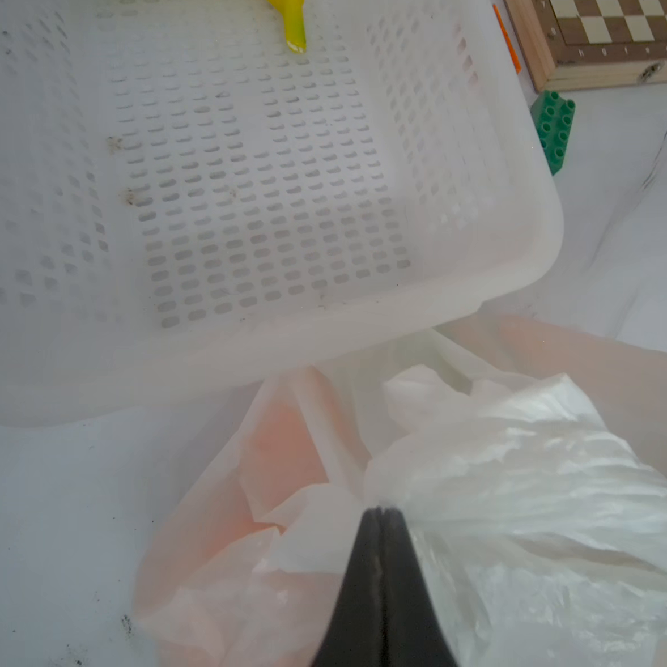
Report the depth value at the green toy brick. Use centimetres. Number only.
32

